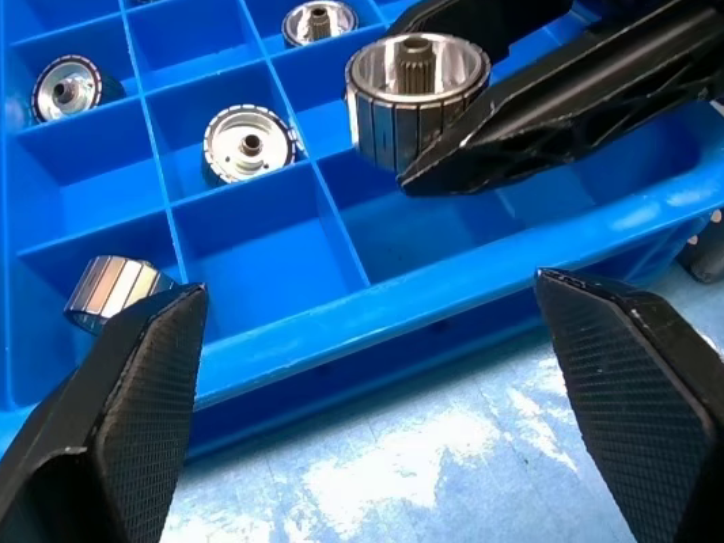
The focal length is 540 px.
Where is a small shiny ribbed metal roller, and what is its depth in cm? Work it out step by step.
Position in the image: (416, 95)
Edge pixels: (352, 138), (456, 36)
Size in pixels = sqrt((456 - 352)^2 + (138 - 36)^2) = 146 px
Real size: about 4.0 cm
Depth = focal length * real size / size in pixels = 540 * 4.0 / 146 = 14.8 cm
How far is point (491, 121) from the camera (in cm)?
13.3
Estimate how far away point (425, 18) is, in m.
0.167
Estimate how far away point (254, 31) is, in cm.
22.4
